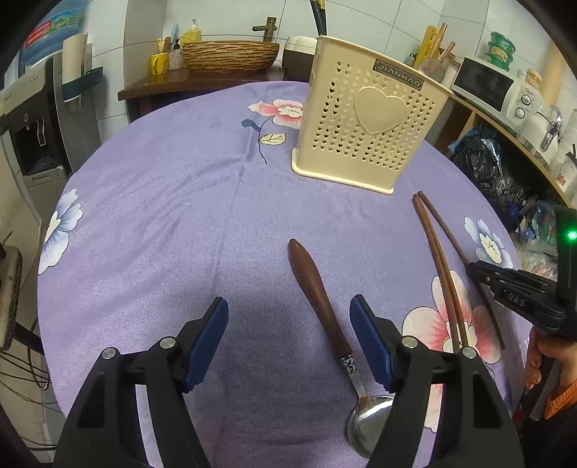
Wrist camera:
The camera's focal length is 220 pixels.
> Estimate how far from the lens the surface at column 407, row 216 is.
23.5 centimetres
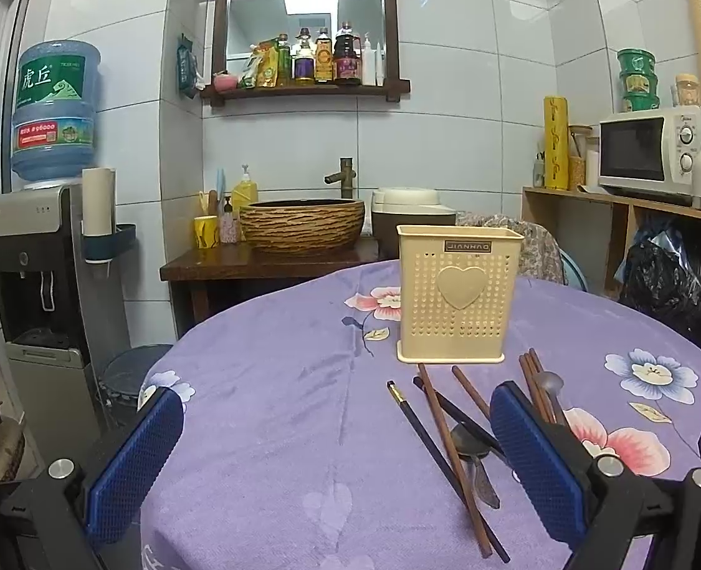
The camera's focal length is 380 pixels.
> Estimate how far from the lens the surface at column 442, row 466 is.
26.9 centimetres
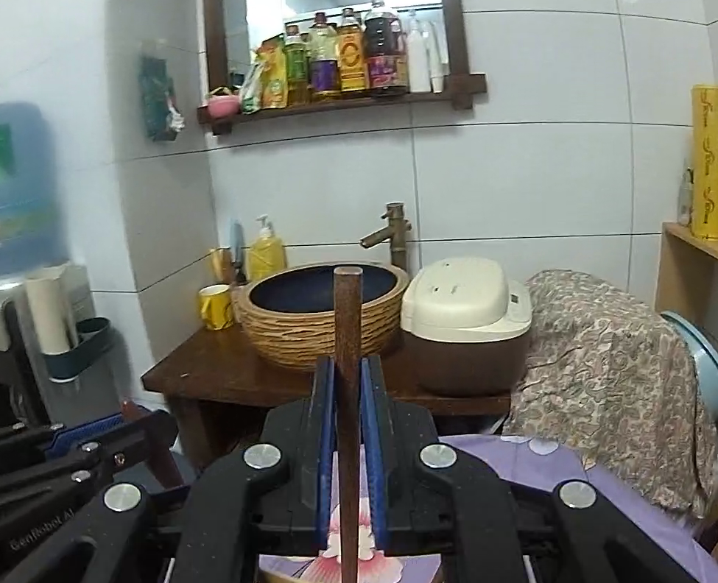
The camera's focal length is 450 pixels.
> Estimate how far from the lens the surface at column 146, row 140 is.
94.4 centimetres
